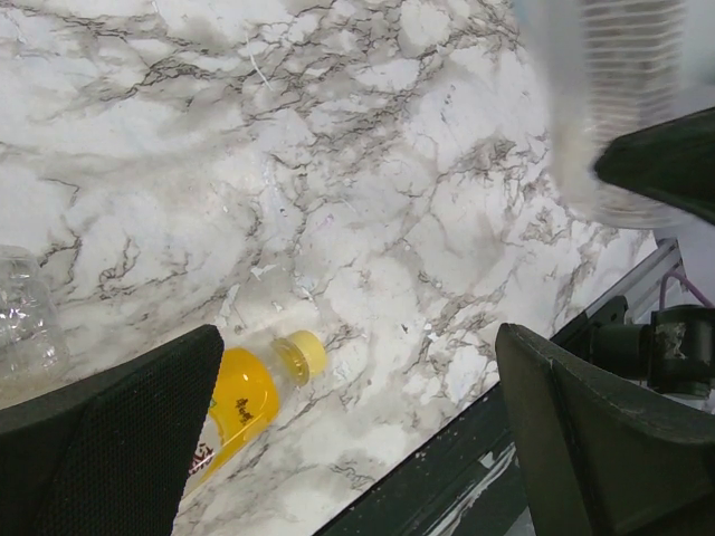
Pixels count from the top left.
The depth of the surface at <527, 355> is 4.7 inches.
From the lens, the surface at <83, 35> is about 10.5 inches away.
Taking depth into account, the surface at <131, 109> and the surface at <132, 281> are 3.8 inches apart.
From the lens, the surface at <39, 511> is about 2.9 inches away.
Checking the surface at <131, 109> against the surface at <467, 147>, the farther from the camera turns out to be the surface at <467, 147>.
